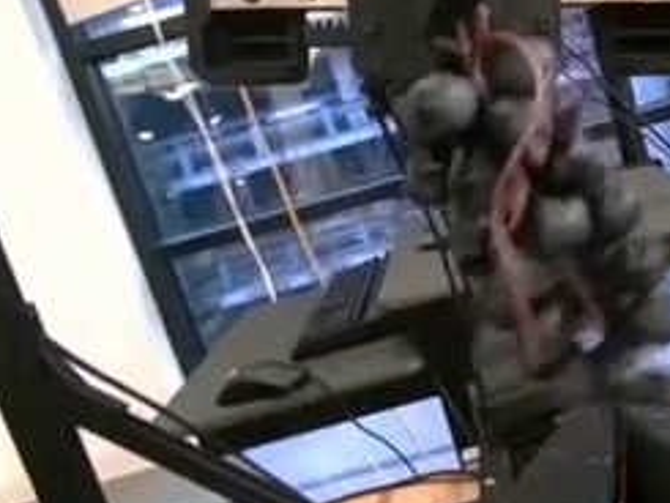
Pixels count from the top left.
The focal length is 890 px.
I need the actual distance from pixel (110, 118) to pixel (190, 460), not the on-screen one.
about 328.0 cm
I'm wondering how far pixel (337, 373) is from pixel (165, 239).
about 285.2 cm
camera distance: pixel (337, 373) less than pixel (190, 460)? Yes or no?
no
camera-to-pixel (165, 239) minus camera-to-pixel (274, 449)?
about 278.2 cm
